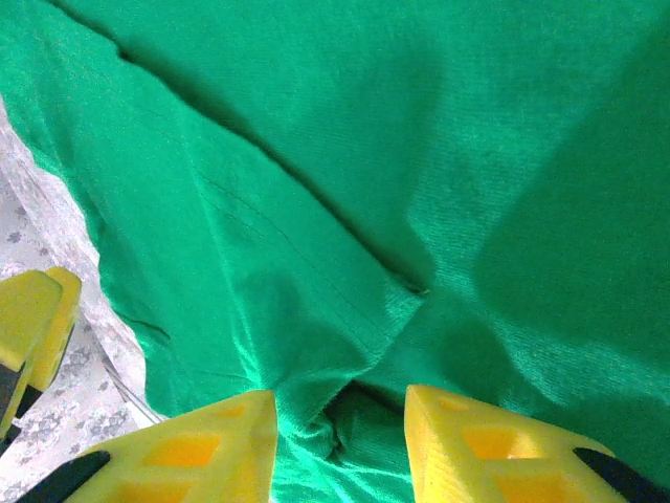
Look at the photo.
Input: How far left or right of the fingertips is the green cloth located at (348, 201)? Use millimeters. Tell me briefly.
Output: 2 millimeters to the right, roughly.
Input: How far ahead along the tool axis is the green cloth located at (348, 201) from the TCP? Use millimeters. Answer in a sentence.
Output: I'd say 23 millimeters.
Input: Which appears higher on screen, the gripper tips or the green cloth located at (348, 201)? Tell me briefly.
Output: In the shot, the green cloth located at (348, 201) appears higher than the gripper tips.
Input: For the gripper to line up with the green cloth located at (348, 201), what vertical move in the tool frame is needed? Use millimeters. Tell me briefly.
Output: 41 millimeters up in the tool frame.
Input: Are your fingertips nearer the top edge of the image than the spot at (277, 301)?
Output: No.
